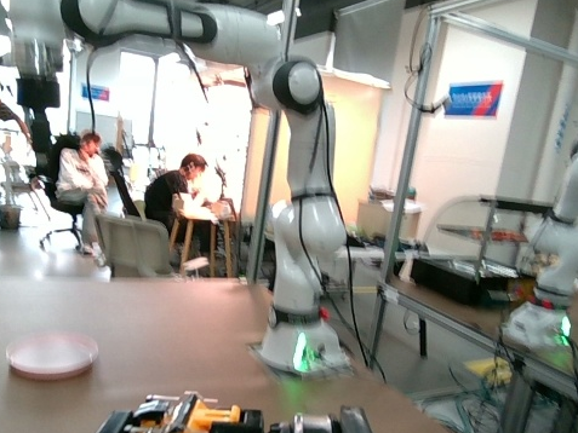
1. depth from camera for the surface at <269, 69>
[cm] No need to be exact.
99 cm
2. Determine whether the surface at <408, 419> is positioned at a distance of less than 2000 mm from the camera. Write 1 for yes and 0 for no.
1
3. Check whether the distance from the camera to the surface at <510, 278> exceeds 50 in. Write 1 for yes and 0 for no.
1
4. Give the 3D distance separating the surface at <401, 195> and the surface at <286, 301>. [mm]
1283 mm
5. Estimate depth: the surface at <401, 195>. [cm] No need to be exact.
223 cm
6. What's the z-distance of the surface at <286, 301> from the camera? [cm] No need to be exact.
110 cm
